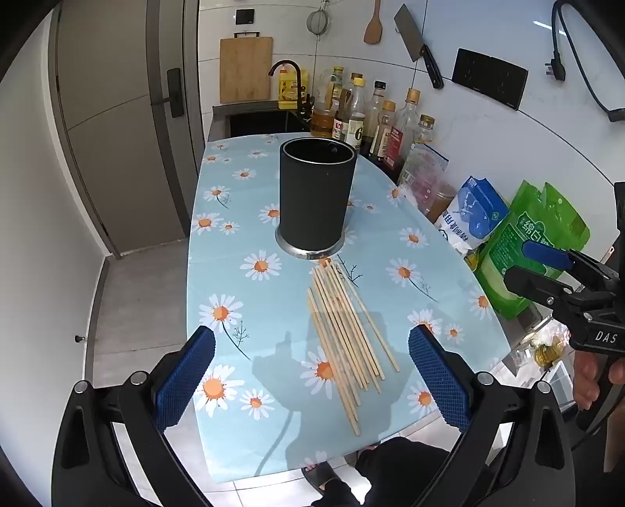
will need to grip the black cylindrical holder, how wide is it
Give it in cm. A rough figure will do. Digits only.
10

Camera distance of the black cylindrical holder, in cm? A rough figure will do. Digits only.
28

